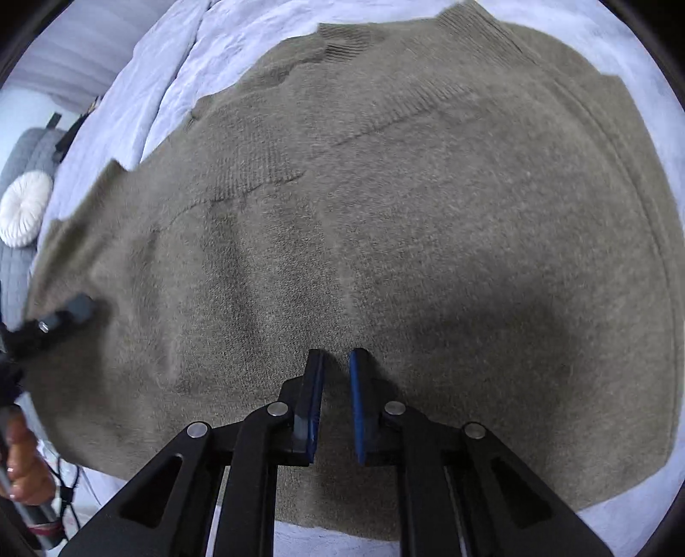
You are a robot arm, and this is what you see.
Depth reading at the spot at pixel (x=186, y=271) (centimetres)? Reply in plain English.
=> Somewhere near 13.7 centimetres.
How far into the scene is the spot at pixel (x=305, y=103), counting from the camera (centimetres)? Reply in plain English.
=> The spot at pixel (x=305, y=103) sits about 11.9 centimetres away.
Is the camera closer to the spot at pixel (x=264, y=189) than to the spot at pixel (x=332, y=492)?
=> No.
